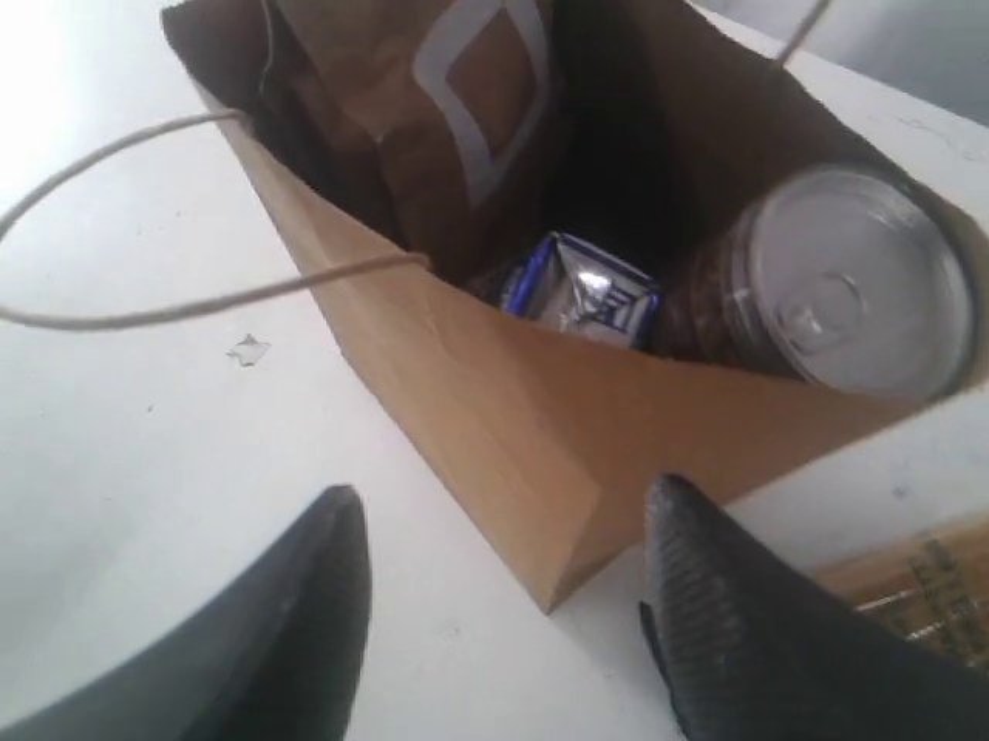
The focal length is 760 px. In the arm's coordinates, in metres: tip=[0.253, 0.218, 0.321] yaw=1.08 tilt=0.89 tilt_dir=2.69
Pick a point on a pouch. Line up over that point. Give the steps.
Pouch: at (464, 107)
Going straight down, the gripper lands at: (507, 718)
Offset right in the image ≈ -0.013 m
Offset up in the image ≈ 0.161 m
Image right, in the arm's axes = (cos(yaw), sin(yaw)) = (cos(1.08), sin(1.08)) = (0.471, 0.882)
Image up, in the arm's axes = (-sin(yaw), cos(yaw)) = (-0.882, 0.471)
Move = offset right × image right + offset up × image up = -0.013 × (0.471, 0.882) + 0.161 × (-0.882, 0.471) = (-0.148, 0.064) m
Goal = tip + move = (0.253, 0.218) + (-0.148, 0.064) = (0.105, 0.282) m
Distance to move = √((-0.148)² + 0.064²) = 0.161 m
Lined up to begin with (within 0.02 m)? 0.161 ≥ 0.02, so no
